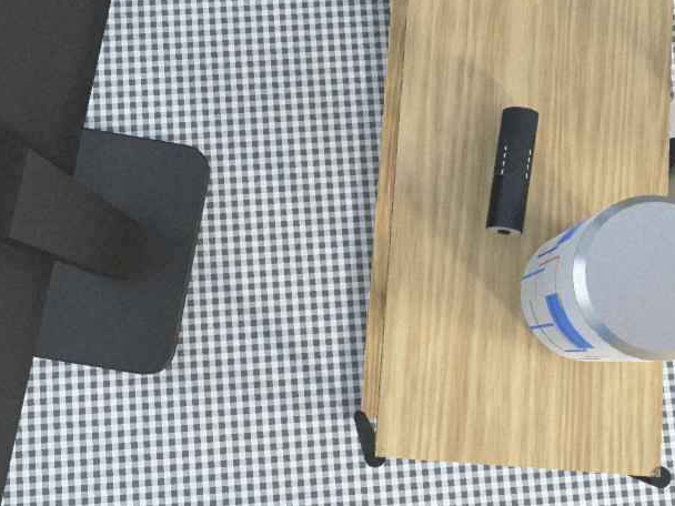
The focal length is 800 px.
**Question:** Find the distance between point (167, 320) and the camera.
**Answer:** roughly 74.3 cm

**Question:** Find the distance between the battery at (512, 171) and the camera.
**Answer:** roughly 43.9 cm

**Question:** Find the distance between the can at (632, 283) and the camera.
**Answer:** roughly 34.1 cm

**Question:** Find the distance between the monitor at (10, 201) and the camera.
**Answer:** roughly 48.3 cm

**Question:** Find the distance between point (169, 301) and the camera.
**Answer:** roughly 74.5 cm

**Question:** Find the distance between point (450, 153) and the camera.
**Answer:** roughly 46.2 cm

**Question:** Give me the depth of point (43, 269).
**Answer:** roughly 61.2 cm

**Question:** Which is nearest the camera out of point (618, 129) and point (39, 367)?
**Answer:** point (618, 129)

